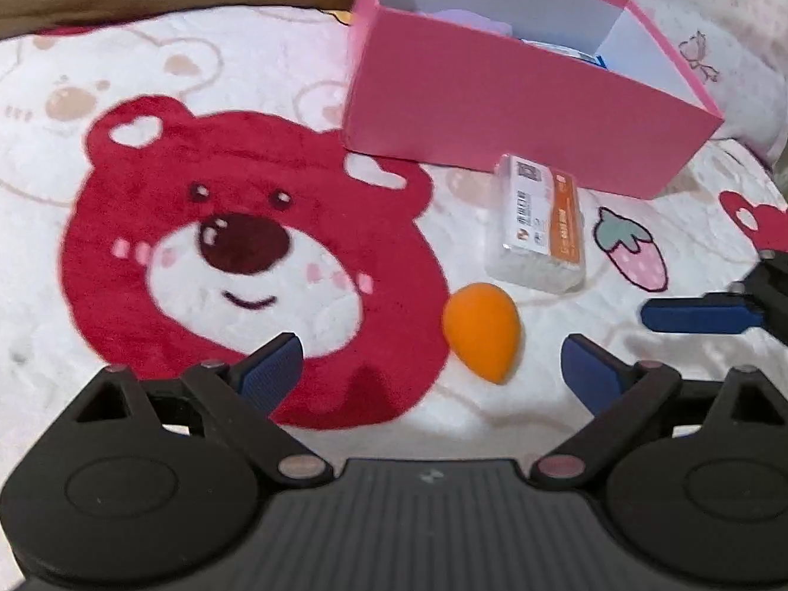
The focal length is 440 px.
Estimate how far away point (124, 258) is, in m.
0.194
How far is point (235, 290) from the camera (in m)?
0.208
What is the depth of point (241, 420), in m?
0.070
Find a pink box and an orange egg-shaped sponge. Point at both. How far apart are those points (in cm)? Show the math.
Pink box: pixel (513, 119), depth: about 27.9 cm
Orange egg-shaped sponge: pixel (481, 330), depth: about 20.8 cm
Difference in the image plane: about 12.5 cm
Depth difference = 27.9 - 20.8 = 7.1 cm
Total distance = sqrt(difference in the image plane^2 + depth difference^2) = sqrt(12.5^2 + 7.1^2) = 14.4 cm
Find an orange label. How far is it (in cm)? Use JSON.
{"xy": [566, 217], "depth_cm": 27.6}
